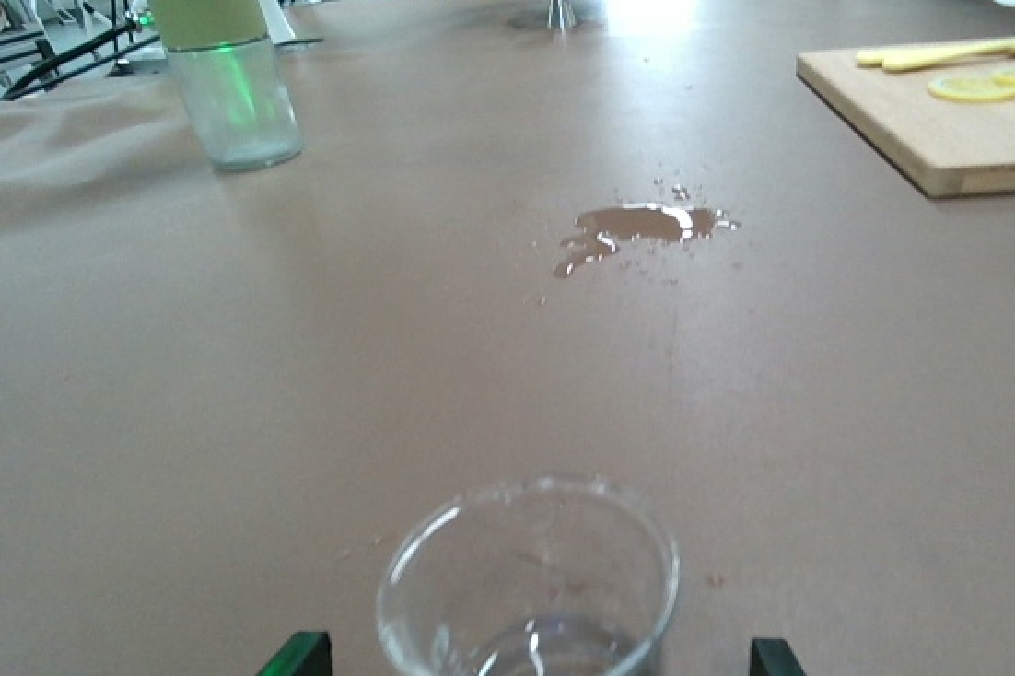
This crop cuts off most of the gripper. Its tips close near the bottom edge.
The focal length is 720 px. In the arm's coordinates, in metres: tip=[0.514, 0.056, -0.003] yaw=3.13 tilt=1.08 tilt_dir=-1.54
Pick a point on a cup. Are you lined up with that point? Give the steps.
Cup: pixel (533, 675)
Going straight down, the gripper lands at: (550, 667)
Offset right in the image ≈ -0.004 m
Offset up in the image ≈ -0.002 m
Image right, in the arm's axes = (cos(yaw), sin(yaw)) = (cos(3.13), sin(3.13)) = (-1.000, 0.012)
Image up, in the arm's axes = (-sin(yaw), cos(yaw)) = (-0.012, -1.000)
Move = offset right × image right + offset up × image up = -0.004 × (-1.000, 0.012) + (-0.002) × (-0.012, -1.000) = (0.004, 0.002) m
Goal = tip + move = (0.514, 0.056) + (0.004, 0.002) = (0.518, 0.058) m
Distance to move = √(0.004² + 0.002²) = 0.004 m
Lined up (within 0.02 m)? 0.004 < 0.02, so yes
